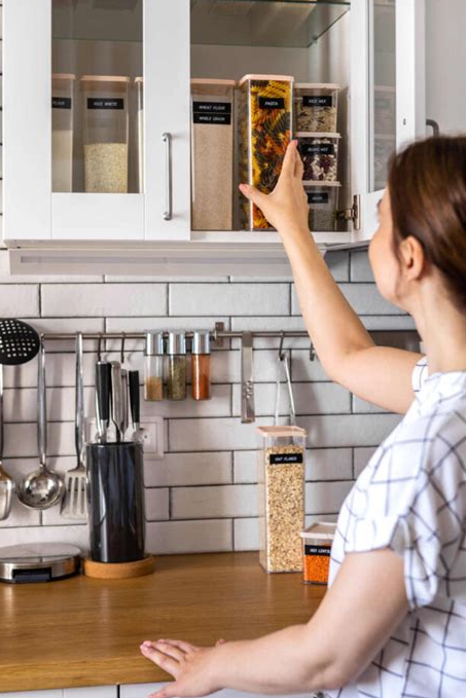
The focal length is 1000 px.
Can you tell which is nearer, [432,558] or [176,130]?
[432,558]

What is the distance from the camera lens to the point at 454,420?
111cm

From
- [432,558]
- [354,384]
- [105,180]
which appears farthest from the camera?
[105,180]

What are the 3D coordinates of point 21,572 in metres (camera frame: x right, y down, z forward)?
(-0.44, 0.46, 2.07)

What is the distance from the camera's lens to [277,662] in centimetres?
120

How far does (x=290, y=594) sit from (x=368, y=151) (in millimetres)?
898

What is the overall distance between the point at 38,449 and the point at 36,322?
288mm

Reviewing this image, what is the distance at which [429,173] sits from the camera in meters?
1.14

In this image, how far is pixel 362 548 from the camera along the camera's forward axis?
1.07m

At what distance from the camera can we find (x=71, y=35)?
1928 millimetres

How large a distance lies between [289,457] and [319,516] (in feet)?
0.95

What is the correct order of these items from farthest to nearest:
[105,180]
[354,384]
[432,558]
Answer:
[105,180], [354,384], [432,558]

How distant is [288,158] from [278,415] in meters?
0.80

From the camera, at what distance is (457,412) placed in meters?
1.12

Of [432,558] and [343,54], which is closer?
[432,558]

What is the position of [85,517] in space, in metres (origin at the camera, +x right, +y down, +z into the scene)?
(-0.33, 0.38, 2.25)

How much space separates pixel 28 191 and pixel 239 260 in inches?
22.3

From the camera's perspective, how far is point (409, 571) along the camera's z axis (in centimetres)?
105

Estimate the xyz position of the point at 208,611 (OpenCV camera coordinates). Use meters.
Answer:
(-0.05, 0.49, 1.87)

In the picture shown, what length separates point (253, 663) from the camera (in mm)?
1236

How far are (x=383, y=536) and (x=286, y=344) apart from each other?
4.40 ft

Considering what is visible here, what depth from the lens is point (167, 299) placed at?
7.61ft

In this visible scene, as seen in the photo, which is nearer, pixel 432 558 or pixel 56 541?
pixel 432 558
